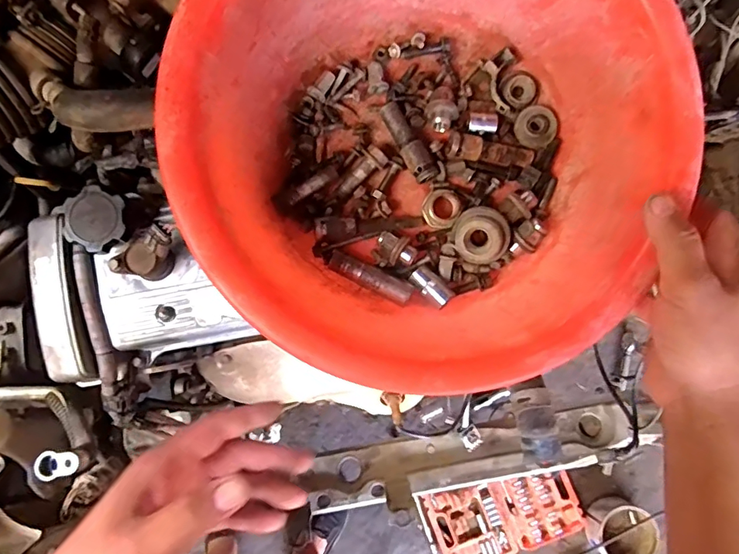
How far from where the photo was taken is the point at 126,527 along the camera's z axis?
276 mm

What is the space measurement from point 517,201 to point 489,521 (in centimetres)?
116.7

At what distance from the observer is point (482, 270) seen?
0.436 meters

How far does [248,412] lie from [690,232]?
0.319m

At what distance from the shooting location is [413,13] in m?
0.437

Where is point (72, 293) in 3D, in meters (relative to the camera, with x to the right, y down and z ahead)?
(-0.299, 0.017, 0.487)

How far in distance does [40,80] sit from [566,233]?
48.5cm

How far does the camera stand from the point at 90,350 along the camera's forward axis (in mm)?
487

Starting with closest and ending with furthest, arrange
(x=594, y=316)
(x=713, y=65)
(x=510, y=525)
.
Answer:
(x=594, y=316)
(x=713, y=65)
(x=510, y=525)

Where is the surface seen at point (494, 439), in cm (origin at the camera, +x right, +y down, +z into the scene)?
(23.1, 30.1, 89.4)

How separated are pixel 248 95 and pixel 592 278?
1.018ft

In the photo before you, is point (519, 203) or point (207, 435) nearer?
point (207, 435)

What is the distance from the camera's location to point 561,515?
51.41 inches

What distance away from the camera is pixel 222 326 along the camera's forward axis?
1.655 feet

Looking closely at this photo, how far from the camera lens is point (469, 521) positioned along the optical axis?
1320 mm

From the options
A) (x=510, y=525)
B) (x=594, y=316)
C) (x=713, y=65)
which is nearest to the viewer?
(x=594, y=316)

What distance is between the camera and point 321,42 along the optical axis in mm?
434

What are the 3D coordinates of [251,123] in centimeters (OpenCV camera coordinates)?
(-10.0, -13.1, 41.1)

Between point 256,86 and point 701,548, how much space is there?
45.0 cm

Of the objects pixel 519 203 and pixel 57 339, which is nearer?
pixel 519 203

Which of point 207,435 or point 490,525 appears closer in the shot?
point 207,435

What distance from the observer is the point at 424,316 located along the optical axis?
420 millimetres

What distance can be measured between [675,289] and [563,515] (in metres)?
1.238
